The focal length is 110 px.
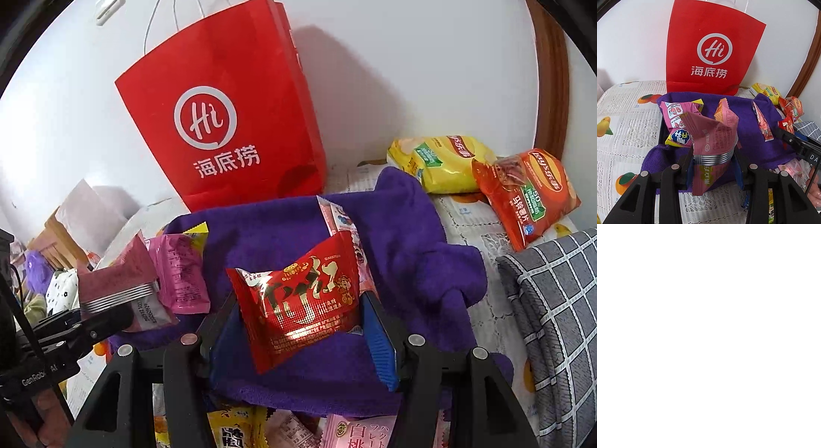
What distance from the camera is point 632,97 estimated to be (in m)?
0.27

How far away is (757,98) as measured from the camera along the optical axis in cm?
34.3

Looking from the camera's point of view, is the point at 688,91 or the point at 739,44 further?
the point at 688,91

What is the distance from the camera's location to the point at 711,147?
8.4 cm

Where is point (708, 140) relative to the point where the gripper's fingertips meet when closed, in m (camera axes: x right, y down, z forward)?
(-0.006, -0.021, -0.043)

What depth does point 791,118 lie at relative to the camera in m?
0.32

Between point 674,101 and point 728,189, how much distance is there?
22.6 cm

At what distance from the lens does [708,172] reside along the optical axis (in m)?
0.08

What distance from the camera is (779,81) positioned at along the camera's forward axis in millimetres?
477

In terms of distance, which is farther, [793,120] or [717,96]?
[793,120]

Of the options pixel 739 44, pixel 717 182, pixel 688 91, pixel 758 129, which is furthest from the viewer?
pixel 688 91

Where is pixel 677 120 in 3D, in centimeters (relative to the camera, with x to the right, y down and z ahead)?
(-5.2, 1.3, 16.6)

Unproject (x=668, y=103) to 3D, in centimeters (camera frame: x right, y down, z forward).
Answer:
(-7.1, -1.6, 17.5)

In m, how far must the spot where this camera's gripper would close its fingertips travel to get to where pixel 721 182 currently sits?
0.07

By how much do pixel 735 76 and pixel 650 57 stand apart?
297 mm

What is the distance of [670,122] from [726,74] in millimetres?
198

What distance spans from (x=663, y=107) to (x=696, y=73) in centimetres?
13.1

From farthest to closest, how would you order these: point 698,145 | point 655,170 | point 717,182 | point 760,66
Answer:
1. point 760,66
2. point 717,182
3. point 655,170
4. point 698,145

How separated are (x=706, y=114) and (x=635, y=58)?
1.082 feet

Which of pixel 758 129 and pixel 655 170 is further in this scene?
pixel 758 129

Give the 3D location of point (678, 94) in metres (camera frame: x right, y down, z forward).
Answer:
(-0.078, -0.045, 0.256)

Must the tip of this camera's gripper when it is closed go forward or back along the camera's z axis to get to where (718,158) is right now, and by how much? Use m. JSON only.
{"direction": "back", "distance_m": 0.044}

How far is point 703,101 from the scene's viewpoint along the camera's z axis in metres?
0.28

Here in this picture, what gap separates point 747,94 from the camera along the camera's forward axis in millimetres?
418

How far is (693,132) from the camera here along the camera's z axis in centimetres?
8.4

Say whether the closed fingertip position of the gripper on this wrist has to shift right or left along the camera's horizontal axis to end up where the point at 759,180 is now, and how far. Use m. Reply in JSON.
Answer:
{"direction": "right", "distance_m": 0.028}

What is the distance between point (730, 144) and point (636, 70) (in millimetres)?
413
